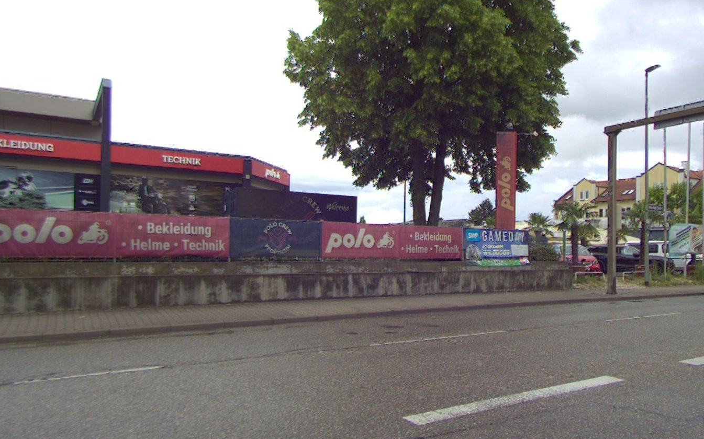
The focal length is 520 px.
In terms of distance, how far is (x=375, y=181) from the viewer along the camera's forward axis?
84.9 ft

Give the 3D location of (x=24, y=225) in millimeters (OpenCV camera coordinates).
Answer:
(-6590, 129, 10691)

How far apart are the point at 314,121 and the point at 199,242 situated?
9.78 meters

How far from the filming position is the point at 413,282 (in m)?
15.2

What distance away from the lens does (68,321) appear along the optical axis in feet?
31.1

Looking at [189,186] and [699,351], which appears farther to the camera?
[189,186]

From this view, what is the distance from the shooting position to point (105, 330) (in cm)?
911

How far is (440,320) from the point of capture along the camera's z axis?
33.9 ft

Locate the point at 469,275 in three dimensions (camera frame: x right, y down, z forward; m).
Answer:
(3.78, 1.72, 16.27)

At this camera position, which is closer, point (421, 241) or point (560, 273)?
point (421, 241)

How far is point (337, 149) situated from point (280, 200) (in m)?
3.55

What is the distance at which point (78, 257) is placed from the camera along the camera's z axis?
11187mm

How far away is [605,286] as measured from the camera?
56.9ft

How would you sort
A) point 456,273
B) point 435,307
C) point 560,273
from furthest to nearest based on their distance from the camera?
1. point 560,273
2. point 456,273
3. point 435,307

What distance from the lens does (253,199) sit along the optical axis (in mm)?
23401

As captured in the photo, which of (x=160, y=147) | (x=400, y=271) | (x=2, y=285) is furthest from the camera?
(x=160, y=147)

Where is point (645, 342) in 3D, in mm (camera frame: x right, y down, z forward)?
(4455, 1794, 7582)

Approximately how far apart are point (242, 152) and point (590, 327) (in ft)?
78.2

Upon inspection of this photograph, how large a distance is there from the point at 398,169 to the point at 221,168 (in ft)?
32.5

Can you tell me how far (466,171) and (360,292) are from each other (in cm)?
1408

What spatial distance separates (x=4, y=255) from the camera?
10540 millimetres

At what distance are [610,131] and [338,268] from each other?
10734 mm
